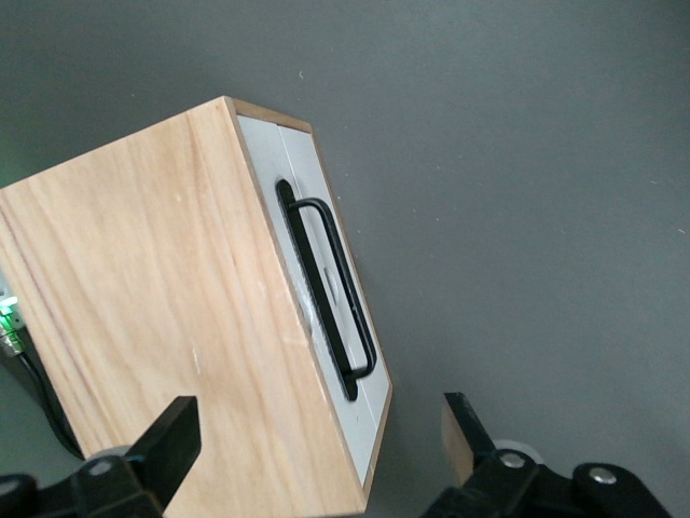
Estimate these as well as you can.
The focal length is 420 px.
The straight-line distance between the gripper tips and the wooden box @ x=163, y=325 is 228 mm.
